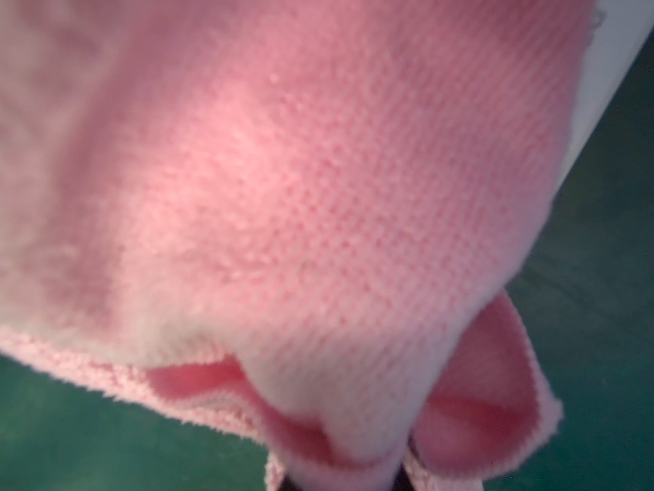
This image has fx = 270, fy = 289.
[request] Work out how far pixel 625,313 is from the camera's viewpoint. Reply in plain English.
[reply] The distance between the lens and pixel 625,313 is 9.3 cm.
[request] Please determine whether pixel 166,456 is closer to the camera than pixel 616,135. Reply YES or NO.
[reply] NO
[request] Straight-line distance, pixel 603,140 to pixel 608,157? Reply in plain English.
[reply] Going straight from pixel 603,140 to pixel 608,157 covers 0.5 cm.
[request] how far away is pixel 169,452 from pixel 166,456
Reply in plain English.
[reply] The actual distance between pixel 166,456 and pixel 169,452 is close to 0.4 cm.
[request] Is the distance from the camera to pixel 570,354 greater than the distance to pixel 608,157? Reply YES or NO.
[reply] YES
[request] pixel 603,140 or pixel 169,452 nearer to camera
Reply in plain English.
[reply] Between pixel 169,452 and pixel 603,140, the nearer to the camera turns out to be pixel 603,140.
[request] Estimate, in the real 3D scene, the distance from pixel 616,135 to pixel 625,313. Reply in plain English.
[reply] From pixel 616,135 to pixel 625,313 it is 5.8 cm.
